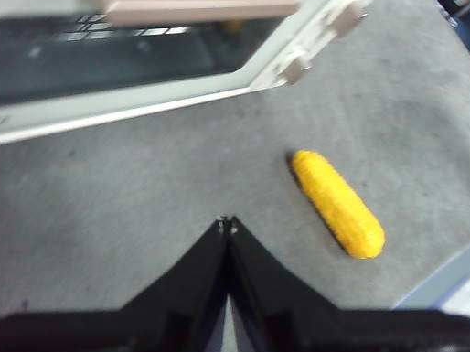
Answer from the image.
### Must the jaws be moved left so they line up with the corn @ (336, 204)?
no

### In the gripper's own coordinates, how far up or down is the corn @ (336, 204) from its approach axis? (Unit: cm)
13.5 down

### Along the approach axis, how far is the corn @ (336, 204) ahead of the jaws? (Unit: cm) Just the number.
27.6

